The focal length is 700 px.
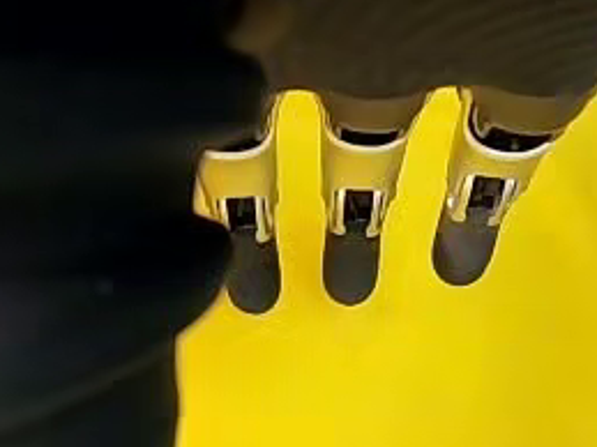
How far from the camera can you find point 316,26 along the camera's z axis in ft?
0.236

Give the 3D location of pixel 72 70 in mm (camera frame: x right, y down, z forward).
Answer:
(-15, -10, 47)

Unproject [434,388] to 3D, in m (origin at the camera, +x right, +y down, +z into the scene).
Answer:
(0.042, 0.051, 0.212)

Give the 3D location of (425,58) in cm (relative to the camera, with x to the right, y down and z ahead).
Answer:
(1.4, -1.7, 7.9)

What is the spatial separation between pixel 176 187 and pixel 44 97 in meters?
0.014

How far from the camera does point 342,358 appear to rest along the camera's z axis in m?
0.202

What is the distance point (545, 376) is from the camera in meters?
0.233

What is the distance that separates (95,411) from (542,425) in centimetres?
20.6

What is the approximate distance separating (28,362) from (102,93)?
19mm

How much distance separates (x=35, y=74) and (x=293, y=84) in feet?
0.133

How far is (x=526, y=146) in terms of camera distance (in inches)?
4.95

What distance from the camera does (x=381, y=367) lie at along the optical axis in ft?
0.675

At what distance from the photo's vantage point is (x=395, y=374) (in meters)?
0.207

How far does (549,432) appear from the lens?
0.226 meters

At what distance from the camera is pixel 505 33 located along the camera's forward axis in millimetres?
77

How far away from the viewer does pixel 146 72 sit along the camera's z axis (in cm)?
5.1
